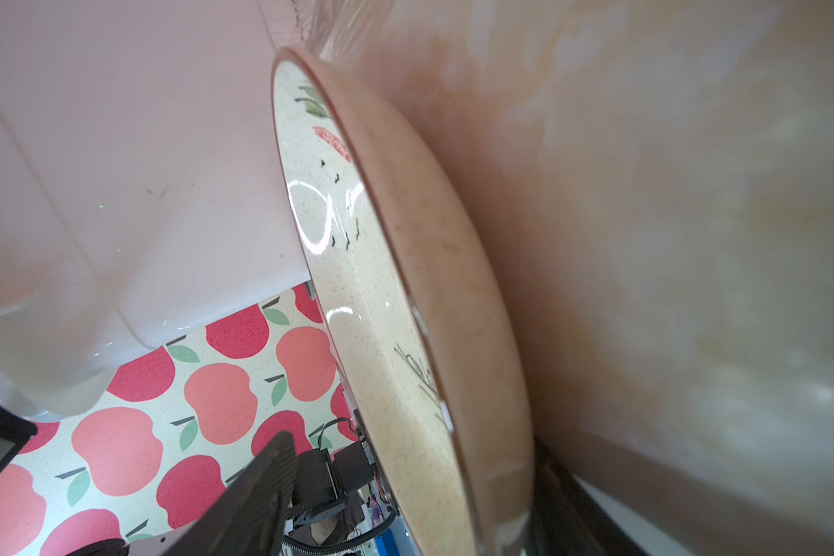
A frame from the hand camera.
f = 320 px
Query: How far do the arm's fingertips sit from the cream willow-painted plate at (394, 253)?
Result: The cream willow-painted plate at (394, 253) lies roughly 6.7cm from the fingertips.
